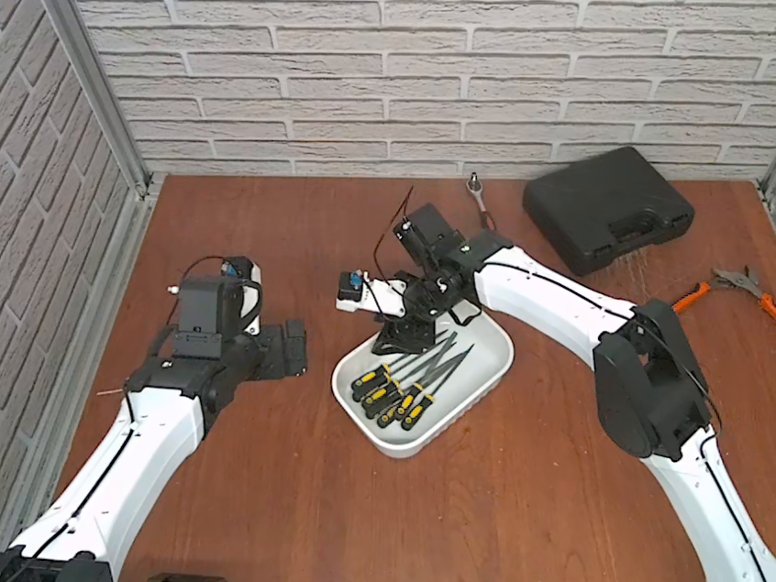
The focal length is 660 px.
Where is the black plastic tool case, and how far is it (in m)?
(594, 213), 1.139 m
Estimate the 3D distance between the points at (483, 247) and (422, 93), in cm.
45.7
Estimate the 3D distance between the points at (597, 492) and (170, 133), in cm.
91.9
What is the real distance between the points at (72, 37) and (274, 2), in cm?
31.1
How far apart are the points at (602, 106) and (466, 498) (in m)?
0.686
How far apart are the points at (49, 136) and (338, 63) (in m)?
0.446
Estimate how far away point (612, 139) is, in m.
1.208
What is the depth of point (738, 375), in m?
0.990
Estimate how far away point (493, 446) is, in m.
0.917
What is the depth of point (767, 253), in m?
1.139
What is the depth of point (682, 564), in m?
0.822
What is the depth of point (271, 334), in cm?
77.6
